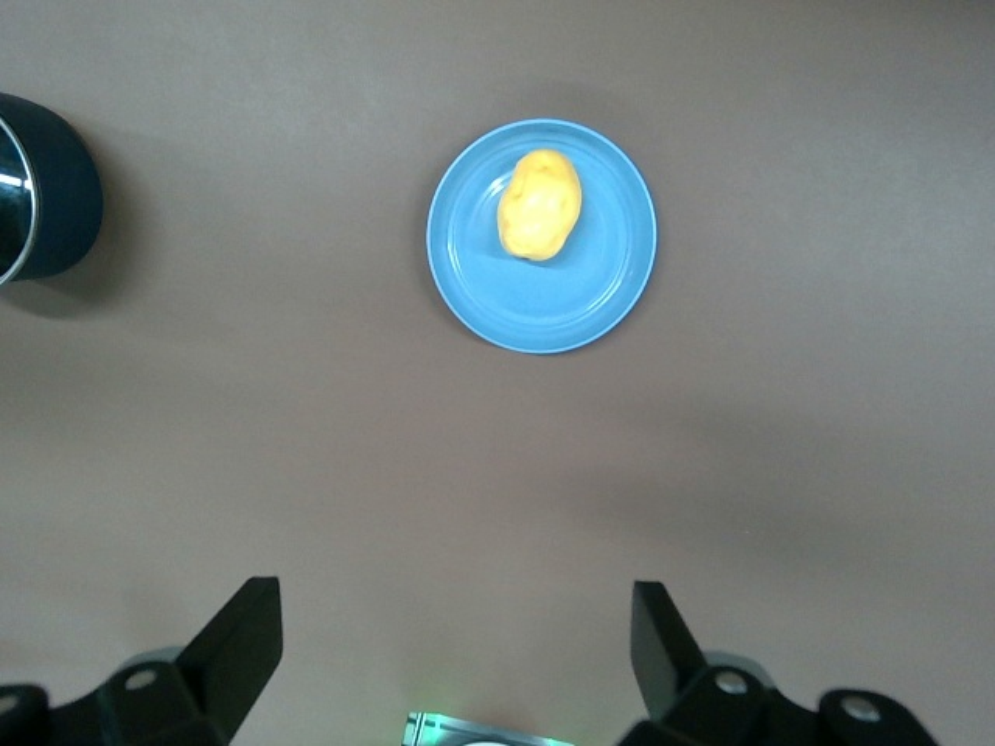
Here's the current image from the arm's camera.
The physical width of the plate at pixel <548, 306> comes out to 20.0 cm.
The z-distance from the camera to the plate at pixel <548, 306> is 55.1 cm.
